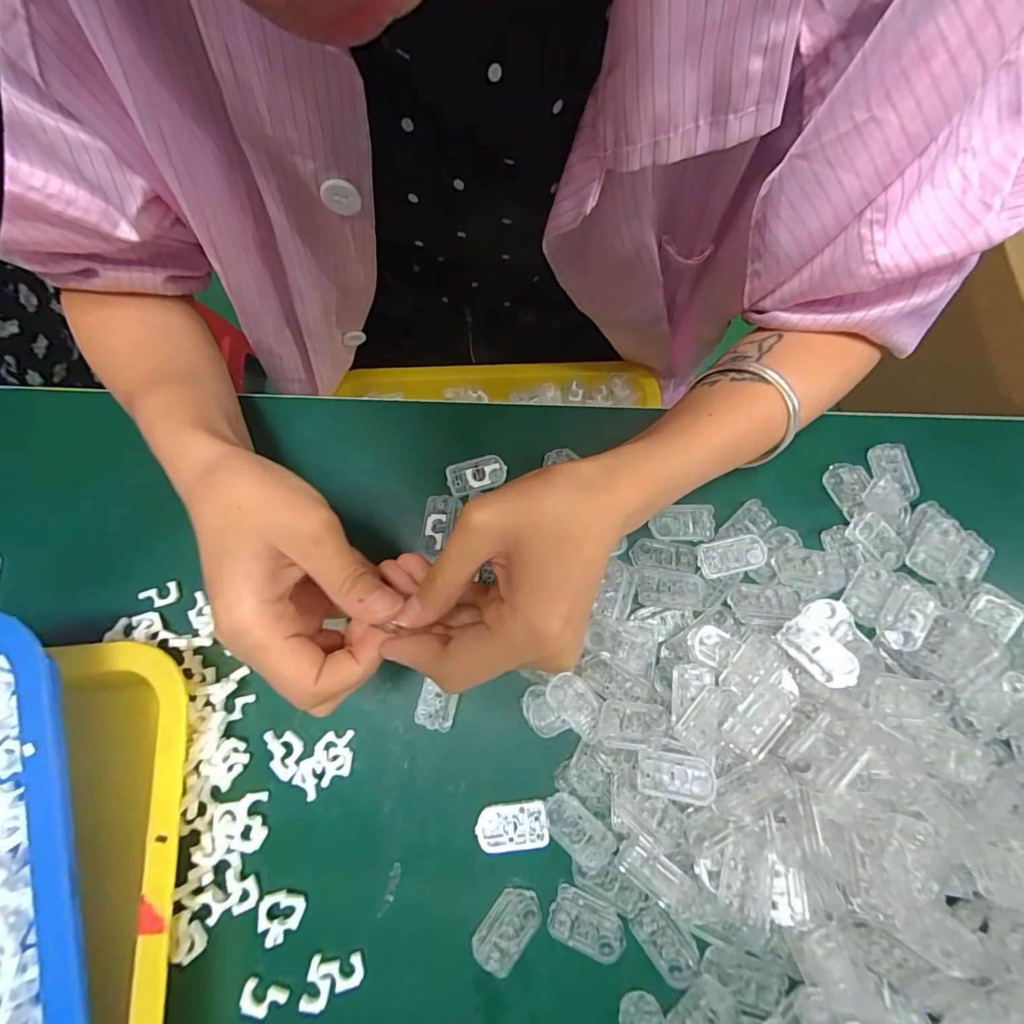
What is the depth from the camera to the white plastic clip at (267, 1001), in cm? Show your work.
Opposite edges: (243, 986), (286, 1001)
Real size across the view ≈ 2.3 cm
Apparent size = √((286 − 243)² + (1001 − 986)²) = 46 px
Focal length ≈ 440 px
Depth = focal length × real size ÷ apparent size = 440 × 2.3 ÷ 46 = 22.0 cm
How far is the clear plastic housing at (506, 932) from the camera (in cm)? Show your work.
Opposite edges: (532, 890), (483, 969)
Real size across the view ≈ 4.6 cm
Apparent size = √((532 − 483)² + (969 − 890)²) = 93 px
Depth = focal length × real size ÷ apparent size = 440 × 4.6 ÷ 93 = 21.8 cm
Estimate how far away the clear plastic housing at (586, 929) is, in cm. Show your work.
Opposite edges: (550, 906), (625, 946)
Real size across the view ≈ 4.2 cm
Apparent size = √((625 − 550)² + (946 − 906)²) = 85 px
Depth = focal length × real size ÷ apparent size = 440 × 4.2 ÷ 85 = 21.7 cm
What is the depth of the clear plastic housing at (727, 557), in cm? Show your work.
Opposite edges: (697, 564), (767, 550)
Real size across the view ≈ 4.1 cm
Apparent size = √((767 − 697)² + (564 − 550)²) = 71 px
Depth = focal length × real size ÷ apparent size = 440 × 4.1 ÷ 71 = 25.4 cm
